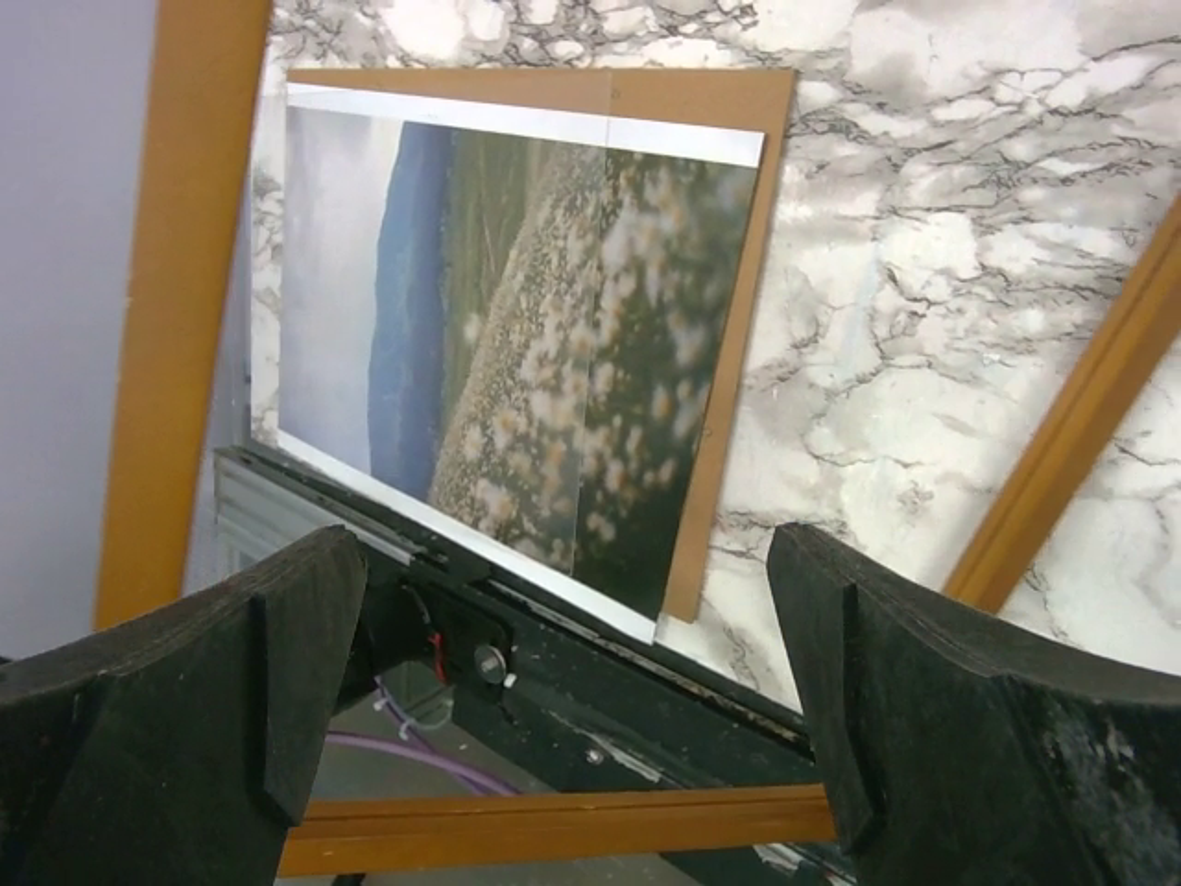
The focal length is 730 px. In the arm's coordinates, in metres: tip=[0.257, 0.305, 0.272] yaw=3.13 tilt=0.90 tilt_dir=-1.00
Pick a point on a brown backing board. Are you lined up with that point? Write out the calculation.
Brown backing board: pixel (731, 100)
Going straight down, the gripper lands at: (879, 415)
Gap right in the image ~ -0.077 m
Gap up in the image ~ 0.157 m
Image right, in the arm's axes = (cos(yaw), sin(yaw)) = (cos(3.13), sin(3.13)) = (-1.000, 0.012)
Image up, in the arm's axes = (-sin(yaw), cos(yaw)) = (-0.012, -1.000)
Move = gap right * image right + gap up * image up = -0.077 * (-1.000, 0.012) + 0.157 * (-0.012, -1.000) = (0.075, -0.158) m
Target = tip + move = (0.257, 0.305) + (0.075, -0.158) = (0.332, 0.147) m
Length of the move = sqrt(0.075**2 + (-0.158)**2) = 0.175 m
Lined up (within 0.02 m)? 0.175 >= 0.02, so no
